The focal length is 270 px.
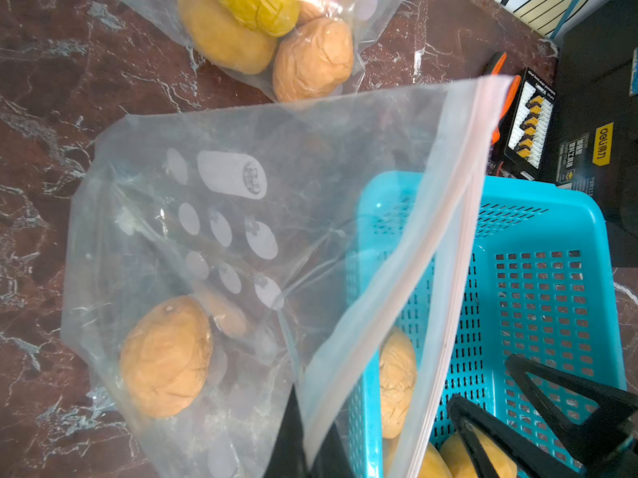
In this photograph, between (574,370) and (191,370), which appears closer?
(191,370)

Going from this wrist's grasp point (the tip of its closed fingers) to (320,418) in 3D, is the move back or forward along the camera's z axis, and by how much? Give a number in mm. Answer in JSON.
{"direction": "back", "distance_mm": 22}

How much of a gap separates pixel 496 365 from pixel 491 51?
0.410 m

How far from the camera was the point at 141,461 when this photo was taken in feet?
0.714

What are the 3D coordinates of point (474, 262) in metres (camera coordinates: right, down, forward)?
(0.196, 0.028, 0.349)

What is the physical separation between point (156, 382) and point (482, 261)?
36.8 centimetres

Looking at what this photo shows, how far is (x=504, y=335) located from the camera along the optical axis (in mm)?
333

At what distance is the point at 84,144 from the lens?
0.225 meters

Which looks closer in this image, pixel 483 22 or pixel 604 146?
pixel 604 146

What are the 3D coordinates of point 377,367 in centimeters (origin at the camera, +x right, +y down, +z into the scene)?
(3.8, 8.0, 18.0)

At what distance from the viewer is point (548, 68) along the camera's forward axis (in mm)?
442

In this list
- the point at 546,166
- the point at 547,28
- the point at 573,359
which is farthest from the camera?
the point at 547,28

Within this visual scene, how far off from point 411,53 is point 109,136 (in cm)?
36.2

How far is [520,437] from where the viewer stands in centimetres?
17.6

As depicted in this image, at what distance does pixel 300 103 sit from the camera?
25.6 cm

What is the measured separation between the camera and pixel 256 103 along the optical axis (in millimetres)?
279

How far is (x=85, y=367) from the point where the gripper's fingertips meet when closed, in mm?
226

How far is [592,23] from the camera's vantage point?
412 millimetres

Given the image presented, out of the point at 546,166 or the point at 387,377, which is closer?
the point at 387,377

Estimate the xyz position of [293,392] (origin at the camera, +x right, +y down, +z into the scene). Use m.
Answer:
(-0.008, 0.046, 0.086)

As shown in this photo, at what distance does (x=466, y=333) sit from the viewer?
0.334m

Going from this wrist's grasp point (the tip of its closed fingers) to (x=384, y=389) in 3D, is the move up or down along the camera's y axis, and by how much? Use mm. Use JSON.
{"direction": "down", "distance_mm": 70}

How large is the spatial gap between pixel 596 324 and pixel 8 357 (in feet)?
1.673

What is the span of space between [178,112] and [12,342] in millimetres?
224

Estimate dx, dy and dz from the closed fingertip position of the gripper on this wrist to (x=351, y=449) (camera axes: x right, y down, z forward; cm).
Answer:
(2.6, 8.5, 9.0)

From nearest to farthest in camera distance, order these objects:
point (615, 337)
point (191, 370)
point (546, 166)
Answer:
point (191, 370) → point (615, 337) → point (546, 166)

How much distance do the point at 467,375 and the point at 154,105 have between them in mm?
437
